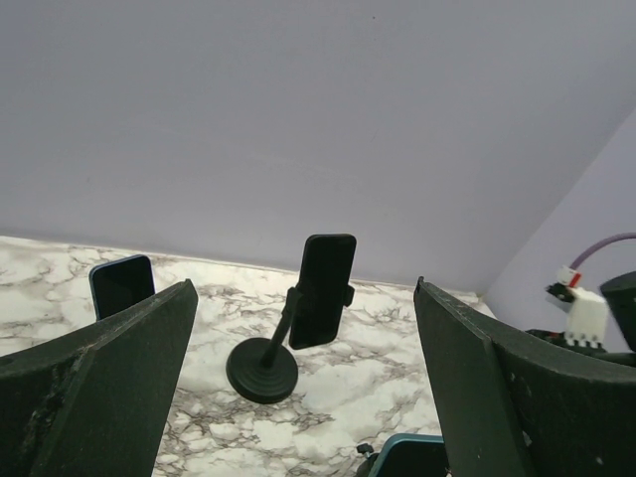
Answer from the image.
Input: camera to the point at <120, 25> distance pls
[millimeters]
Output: 506 millimeters.
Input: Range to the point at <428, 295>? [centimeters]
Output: 13.3 centimeters.
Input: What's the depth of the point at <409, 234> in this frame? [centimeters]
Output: 87.3 centimeters.
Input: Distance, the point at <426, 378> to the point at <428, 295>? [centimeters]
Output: 66.4 centimeters.
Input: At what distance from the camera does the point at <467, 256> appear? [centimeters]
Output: 97.4 centimeters.
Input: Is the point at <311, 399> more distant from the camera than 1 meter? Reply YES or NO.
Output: NO.
